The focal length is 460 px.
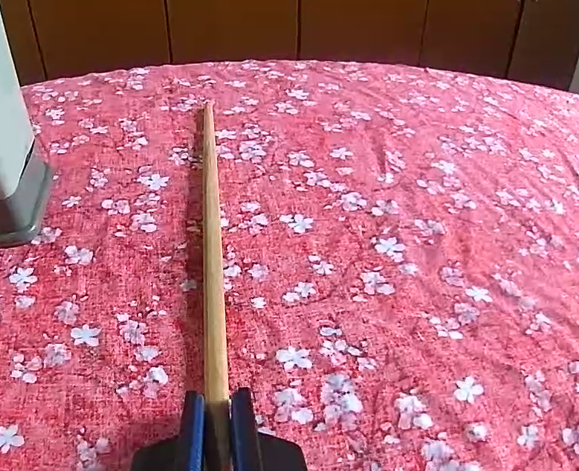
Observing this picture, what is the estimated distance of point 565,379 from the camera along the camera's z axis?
141 mm

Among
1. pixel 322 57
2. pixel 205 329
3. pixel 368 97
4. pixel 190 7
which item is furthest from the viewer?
pixel 322 57

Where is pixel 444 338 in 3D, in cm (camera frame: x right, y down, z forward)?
(5.5, 3.4, 15.1)

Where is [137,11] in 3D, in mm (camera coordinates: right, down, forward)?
(-398, -641, 1131)

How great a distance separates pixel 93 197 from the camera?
192 mm

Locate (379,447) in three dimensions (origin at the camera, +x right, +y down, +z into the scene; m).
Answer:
(0.028, 0.060, 0.121)

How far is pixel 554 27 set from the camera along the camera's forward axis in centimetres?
138.9

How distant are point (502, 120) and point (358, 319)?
208 mm

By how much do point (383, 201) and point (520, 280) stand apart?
0.070 m

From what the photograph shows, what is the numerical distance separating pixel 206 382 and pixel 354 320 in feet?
0.181

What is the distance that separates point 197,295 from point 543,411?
12.9 centimetres

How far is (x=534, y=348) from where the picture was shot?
15.0cm

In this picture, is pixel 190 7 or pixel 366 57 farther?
pixel 366 57

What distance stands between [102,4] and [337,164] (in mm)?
1183

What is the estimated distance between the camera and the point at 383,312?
158 mm

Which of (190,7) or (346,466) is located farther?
(190,7)

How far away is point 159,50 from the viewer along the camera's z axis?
4.051 feet

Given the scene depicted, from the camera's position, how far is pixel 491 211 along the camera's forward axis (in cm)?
20.7

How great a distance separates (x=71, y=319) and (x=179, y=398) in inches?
1.97

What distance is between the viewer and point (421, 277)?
171mm

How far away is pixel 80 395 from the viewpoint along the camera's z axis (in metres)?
0.124

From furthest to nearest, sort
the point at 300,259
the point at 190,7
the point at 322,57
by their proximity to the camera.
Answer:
the point at 322,57, the point at 190,7, the point at 300,259
